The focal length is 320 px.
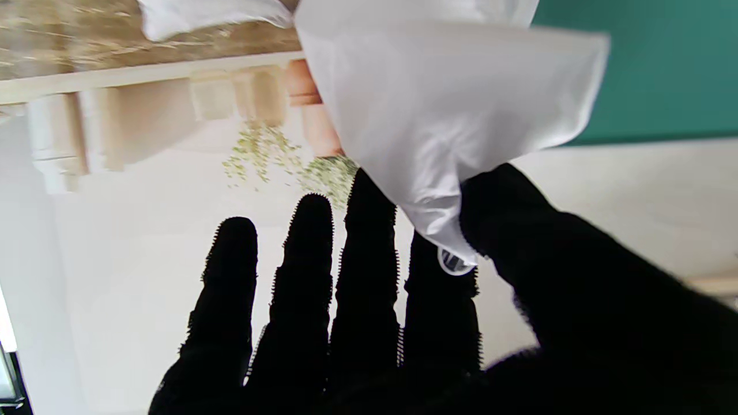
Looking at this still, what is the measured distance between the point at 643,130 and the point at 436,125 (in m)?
0.153

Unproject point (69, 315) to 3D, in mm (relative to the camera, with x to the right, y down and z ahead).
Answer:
(-569, 216, 611)

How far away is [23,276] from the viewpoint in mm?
610

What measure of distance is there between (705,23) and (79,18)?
1.552 feet

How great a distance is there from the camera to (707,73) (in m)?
0.165

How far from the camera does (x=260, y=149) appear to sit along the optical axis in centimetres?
53.8

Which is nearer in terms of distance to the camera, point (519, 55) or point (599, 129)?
point (519, 55)

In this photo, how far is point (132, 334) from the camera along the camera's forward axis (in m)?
0.607

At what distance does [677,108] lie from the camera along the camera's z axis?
0.546 feet

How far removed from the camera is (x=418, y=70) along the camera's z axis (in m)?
0.090

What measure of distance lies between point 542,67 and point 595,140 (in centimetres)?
11.6

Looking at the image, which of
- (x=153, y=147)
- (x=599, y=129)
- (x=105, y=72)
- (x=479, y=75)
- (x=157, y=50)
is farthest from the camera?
(x=153, y=147)

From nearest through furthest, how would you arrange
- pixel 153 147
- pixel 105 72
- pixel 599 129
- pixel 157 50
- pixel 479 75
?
pixel 479 75 < pixel 599 129 < pixel 157 50 < pixel 105 72 < pixel 153 147

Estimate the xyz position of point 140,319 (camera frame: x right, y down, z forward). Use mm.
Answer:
(-419, 219, 603)

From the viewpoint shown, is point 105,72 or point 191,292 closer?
point 105,72

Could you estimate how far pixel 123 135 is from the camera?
1.855 feet

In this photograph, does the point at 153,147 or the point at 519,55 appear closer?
the point at 519,55

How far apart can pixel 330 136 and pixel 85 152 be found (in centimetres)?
46.1

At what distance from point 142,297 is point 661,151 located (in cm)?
97.5

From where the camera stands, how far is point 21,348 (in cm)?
62.7

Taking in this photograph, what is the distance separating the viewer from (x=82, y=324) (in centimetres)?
61.1

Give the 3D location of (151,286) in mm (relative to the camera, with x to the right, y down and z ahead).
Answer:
(-392, 152, 594)

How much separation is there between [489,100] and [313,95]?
0.463 meters
